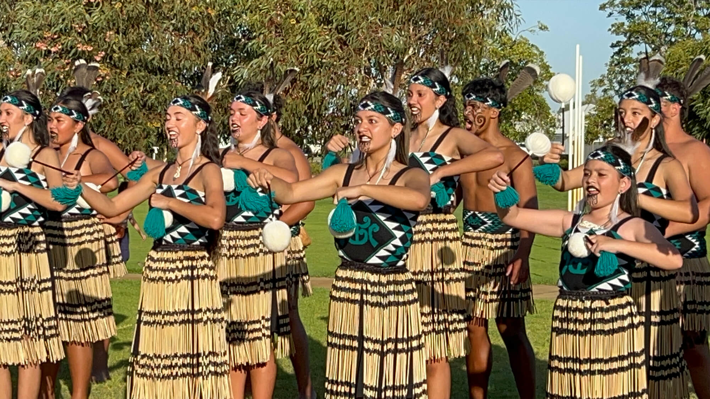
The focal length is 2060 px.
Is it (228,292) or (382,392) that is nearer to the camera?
(382,392)

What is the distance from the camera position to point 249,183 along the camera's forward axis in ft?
29.3

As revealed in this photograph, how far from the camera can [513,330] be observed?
1171cm

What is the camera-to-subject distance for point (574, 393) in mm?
8625

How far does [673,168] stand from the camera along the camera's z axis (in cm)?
991

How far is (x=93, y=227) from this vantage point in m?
12.8

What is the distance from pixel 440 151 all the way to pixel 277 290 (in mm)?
1416

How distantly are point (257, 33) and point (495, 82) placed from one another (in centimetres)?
3906

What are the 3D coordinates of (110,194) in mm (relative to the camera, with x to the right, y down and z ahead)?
(-5015, -95, 42187)

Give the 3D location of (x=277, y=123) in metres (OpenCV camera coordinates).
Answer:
(-0.49, -0.48, 12.84)

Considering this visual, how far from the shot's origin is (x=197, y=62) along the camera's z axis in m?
51.8

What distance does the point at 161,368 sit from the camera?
9.68 m

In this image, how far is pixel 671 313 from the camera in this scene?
10125 mm

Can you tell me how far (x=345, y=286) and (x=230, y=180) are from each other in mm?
1315

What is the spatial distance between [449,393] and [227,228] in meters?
1.65

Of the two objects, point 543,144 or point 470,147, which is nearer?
point 543,144

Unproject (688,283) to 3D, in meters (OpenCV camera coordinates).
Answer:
(1.79, 0.45, 11.03)

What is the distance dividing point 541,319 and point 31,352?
7.68 m

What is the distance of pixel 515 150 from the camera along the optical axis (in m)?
11.4

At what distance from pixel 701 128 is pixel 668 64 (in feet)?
36.3

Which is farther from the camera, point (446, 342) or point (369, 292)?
point (446, 342)
